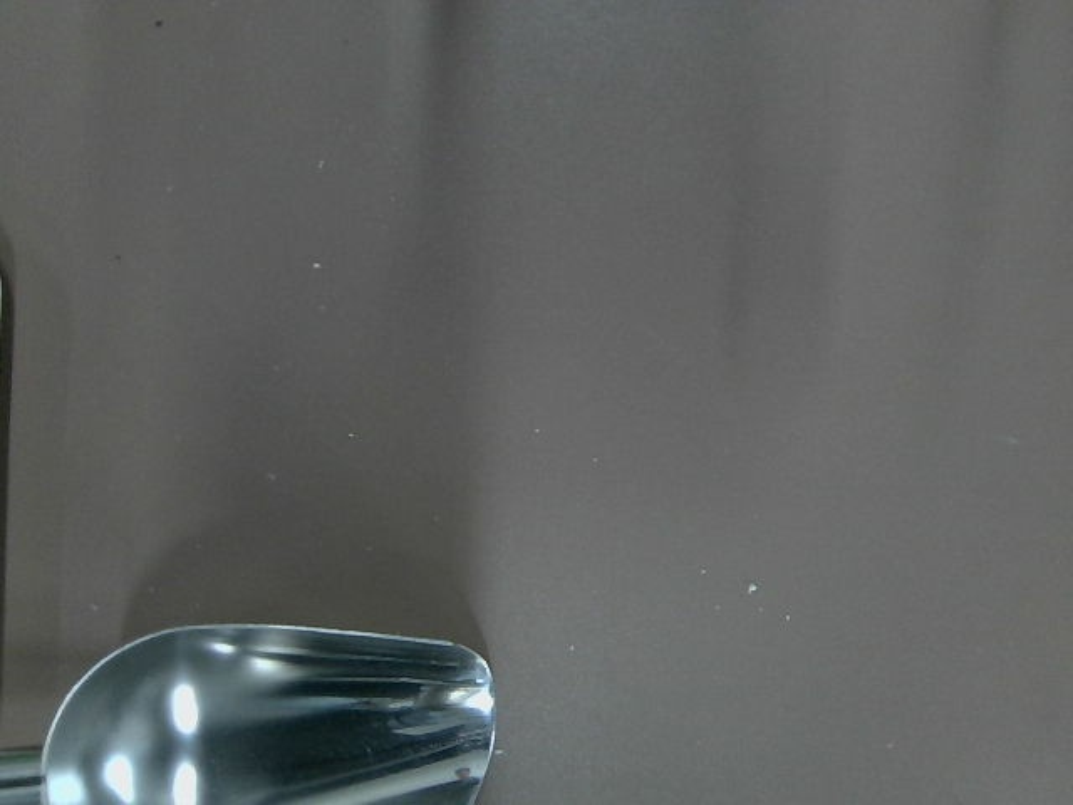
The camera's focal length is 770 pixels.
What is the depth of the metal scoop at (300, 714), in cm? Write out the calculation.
True size ~ 14.6 cm
Endpoints: (56, 714), (495, 714)
Size in pixels = 495 - 56 = 439 px
Depth = focal length * true size / size in pixels = 770 * 14.6 / 439 = 25.6 cm
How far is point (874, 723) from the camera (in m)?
0.293
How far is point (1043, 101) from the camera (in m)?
0.280
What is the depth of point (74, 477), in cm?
29.6
